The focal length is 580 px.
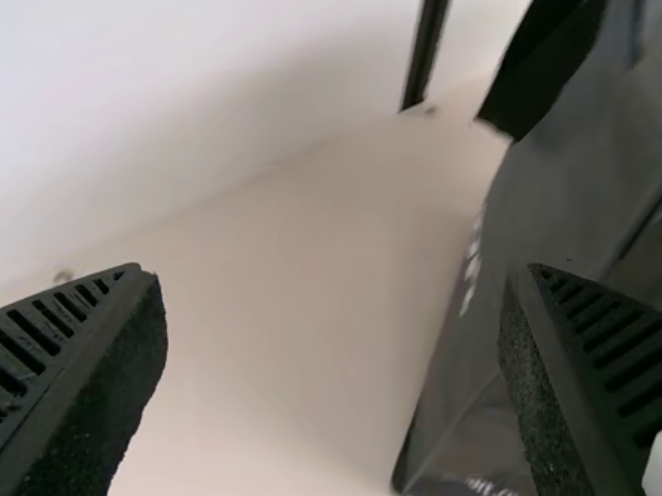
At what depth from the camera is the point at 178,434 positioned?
0.482 m

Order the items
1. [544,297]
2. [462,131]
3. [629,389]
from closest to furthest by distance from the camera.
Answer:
[629,389] < [544,297] < [462,131]

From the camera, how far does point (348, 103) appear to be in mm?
621

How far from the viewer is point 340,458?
0.479 metres

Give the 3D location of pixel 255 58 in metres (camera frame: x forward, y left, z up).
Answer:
(0.504, 0.065, 0.164)

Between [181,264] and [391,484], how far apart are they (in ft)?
0.905

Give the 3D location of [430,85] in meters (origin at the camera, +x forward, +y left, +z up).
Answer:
(0.688, -0.120, 0.196)

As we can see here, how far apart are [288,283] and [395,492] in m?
0.209

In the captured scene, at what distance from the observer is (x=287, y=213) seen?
0.606m

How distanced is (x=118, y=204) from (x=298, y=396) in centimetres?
24.2

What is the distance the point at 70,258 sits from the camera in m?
0.562

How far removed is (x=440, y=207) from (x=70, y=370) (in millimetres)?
560

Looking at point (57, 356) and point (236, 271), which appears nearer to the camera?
point (57, 356)

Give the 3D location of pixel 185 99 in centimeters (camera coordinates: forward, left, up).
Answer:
(49.7, 12.2, 12.6)

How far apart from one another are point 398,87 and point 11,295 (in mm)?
441

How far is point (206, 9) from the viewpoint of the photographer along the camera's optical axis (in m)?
0.440

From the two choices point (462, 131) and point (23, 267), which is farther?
point (462, 131)

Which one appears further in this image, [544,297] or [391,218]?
[391,218]

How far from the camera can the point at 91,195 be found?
0.525 metres

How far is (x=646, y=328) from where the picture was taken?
0.090 metres

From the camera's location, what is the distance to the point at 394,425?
49.6cm

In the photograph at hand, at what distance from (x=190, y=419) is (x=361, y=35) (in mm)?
378

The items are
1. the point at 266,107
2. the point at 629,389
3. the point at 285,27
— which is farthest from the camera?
the point at 266,107
